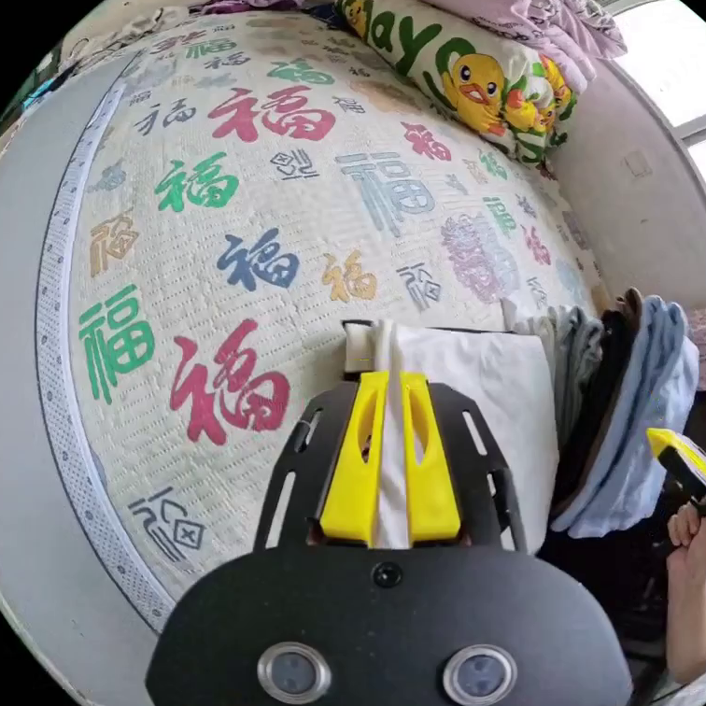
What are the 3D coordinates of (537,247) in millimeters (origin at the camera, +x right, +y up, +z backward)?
(531, 327, -614)

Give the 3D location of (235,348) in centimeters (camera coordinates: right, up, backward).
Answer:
(-16.9, 0.7, -36.1)

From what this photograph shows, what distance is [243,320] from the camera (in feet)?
1.209

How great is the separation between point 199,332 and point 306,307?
16.4 centimetres

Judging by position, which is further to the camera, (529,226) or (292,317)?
(529,226)

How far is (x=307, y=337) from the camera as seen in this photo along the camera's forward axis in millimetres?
391

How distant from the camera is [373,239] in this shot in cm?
44.5

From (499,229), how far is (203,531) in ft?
2.871

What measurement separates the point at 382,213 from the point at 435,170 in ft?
0.762

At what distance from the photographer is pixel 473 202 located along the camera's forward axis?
0.548 metres

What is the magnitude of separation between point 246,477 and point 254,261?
32.0 centimetres

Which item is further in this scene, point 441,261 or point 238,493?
point 441,261

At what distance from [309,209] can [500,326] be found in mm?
447

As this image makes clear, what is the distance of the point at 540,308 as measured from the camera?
22.49 inches

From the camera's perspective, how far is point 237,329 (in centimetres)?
36.5

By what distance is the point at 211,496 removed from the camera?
0.321 m

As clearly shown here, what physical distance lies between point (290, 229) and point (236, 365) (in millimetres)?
232

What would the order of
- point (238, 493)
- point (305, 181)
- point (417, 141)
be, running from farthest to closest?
point (417, 141) → point (305, 181) → point (238, 493)

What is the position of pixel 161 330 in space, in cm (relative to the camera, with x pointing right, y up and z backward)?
(-28.6, 3.7, -33.4)

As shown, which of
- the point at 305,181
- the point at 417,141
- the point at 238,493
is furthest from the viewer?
the point at 417,141

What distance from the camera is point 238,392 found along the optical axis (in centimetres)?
35.6

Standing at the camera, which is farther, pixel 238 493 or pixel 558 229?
pixel 558 229

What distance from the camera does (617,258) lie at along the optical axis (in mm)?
663
